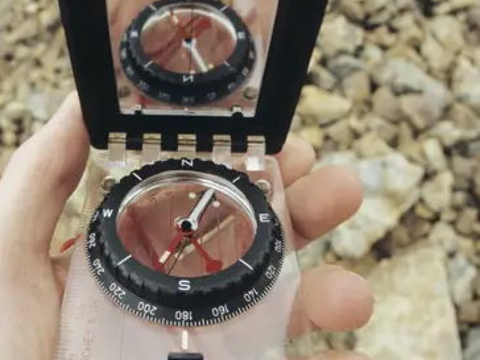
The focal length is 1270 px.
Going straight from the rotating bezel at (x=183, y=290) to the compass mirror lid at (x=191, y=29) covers ten centimetres.
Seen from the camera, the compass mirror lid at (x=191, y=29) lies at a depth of thirty-seven centimetres.
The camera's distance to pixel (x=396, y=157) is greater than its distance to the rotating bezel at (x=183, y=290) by thirteen centimetres.
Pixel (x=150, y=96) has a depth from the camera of thirty-five centimetres.
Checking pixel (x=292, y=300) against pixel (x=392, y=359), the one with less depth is pixel (x=292, y=300).
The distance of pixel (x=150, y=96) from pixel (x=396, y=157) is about twelve centimetres.
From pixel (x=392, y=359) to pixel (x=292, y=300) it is nine centimetres.
